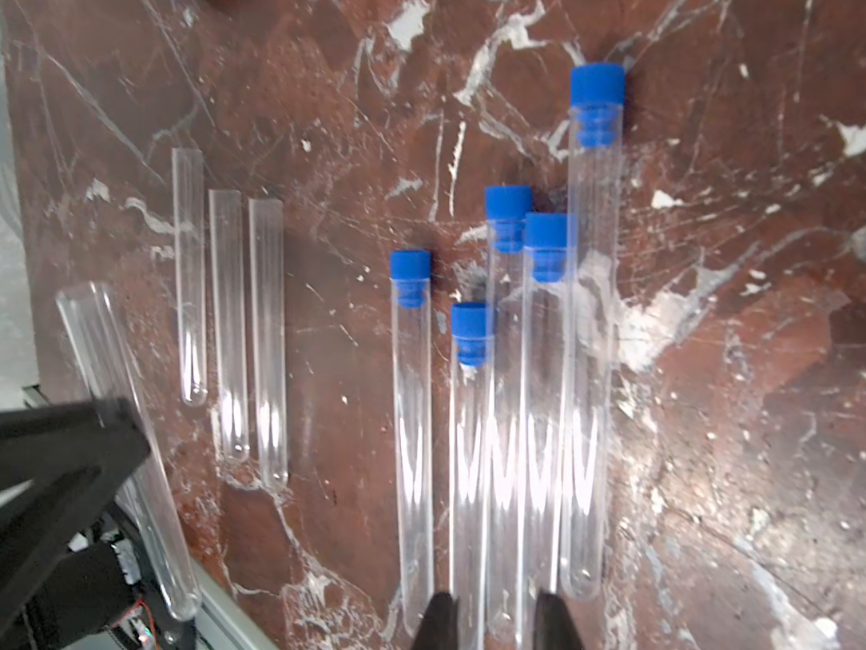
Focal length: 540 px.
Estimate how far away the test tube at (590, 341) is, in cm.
16.2
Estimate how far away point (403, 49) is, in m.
0.21
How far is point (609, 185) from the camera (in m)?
0.16
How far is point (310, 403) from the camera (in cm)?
27.9
